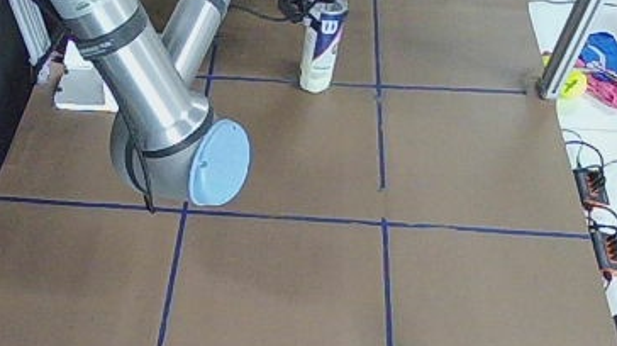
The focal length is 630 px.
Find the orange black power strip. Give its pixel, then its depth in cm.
(611, 251), 128.0 cm
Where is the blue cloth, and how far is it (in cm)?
(602, 48), 169.2 cm
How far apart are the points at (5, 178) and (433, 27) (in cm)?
109.1
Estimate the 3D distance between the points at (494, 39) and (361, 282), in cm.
80.6
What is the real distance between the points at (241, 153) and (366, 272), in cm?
43.0
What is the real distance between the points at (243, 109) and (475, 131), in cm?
52.1
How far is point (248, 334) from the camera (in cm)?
110.1
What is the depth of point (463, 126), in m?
1.398
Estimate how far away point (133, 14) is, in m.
0.706
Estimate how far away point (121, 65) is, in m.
0.726
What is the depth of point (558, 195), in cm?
128.1
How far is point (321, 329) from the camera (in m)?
1.105
